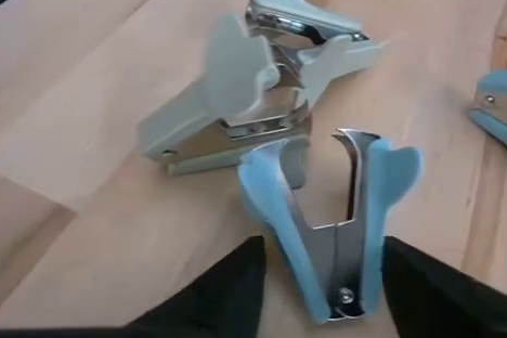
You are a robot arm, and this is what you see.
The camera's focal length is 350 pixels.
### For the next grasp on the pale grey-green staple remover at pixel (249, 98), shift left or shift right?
Left.

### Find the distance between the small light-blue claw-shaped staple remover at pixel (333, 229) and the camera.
3.8 in.

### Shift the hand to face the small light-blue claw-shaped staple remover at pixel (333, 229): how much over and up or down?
0.0 in right, 0.4 in up.

